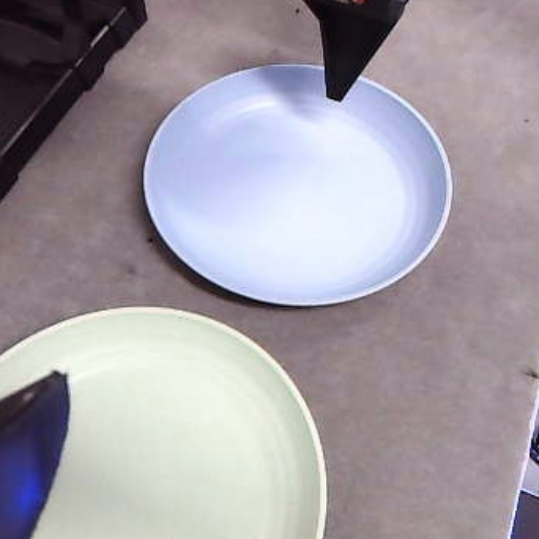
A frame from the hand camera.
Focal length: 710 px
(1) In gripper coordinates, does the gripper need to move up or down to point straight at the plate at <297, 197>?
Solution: Down
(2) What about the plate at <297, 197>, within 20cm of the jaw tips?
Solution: No
